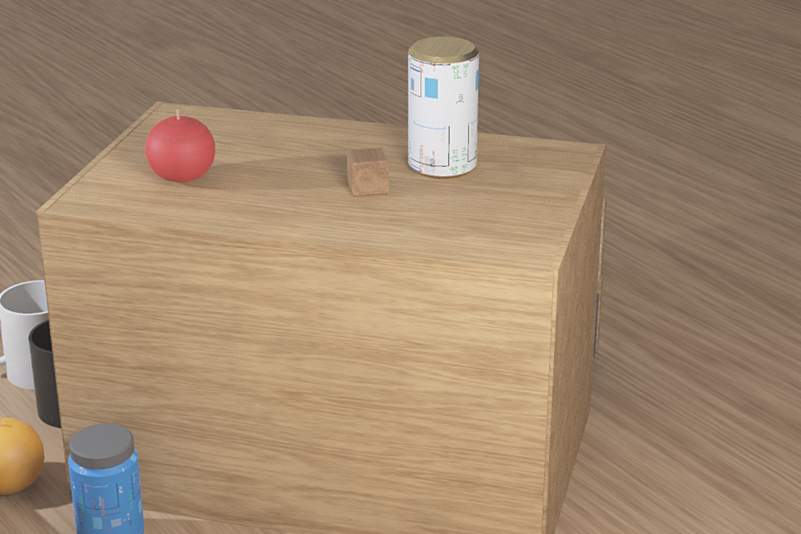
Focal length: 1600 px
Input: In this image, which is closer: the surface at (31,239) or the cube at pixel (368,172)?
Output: The cube at pixel (368,172).
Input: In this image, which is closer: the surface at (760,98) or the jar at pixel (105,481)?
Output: The jar at pixel (105,481).
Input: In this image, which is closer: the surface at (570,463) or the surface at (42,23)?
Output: The surface at (570,463).
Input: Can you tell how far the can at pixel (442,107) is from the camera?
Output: 4.9 feet.
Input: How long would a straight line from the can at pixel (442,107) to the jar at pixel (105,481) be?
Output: 1.5 feet.
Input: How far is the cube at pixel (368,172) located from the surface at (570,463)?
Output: 1.2 feet.
